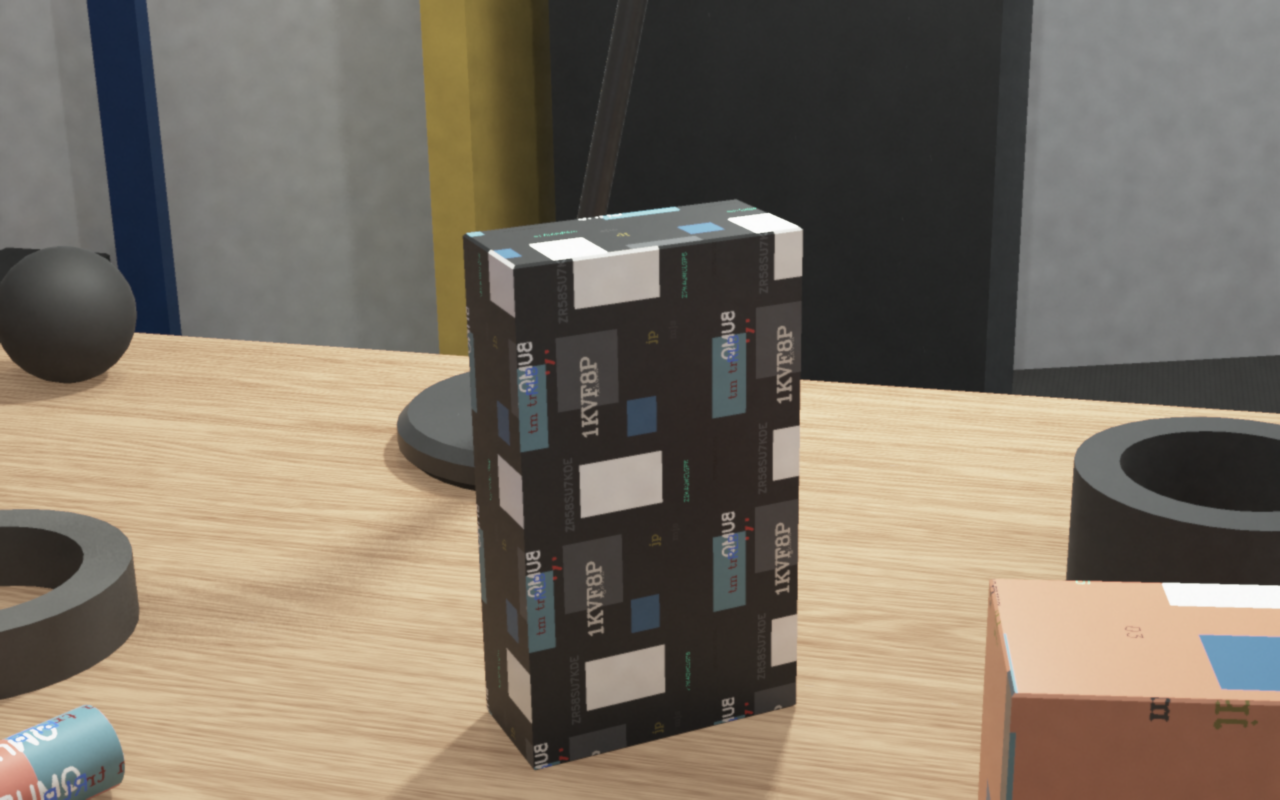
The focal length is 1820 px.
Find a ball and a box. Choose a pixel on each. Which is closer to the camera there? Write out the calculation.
Ball: pixel (66, 314), depth ≈ 85.8 cm
Box: pixel (636, 472), depth ≈ 53.0 cm
Depths: 53.0 < 85.8
Answer: box
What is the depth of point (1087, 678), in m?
0.438
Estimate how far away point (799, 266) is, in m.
0.532
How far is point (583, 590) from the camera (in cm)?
53.4
